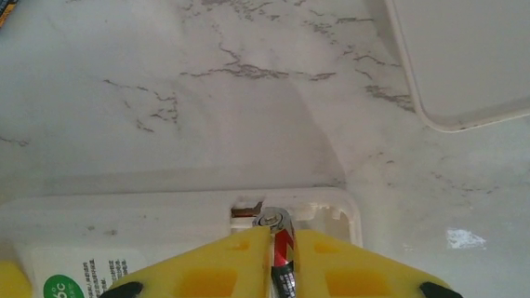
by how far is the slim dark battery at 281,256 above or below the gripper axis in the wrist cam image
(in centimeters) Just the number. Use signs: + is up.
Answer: -0.4
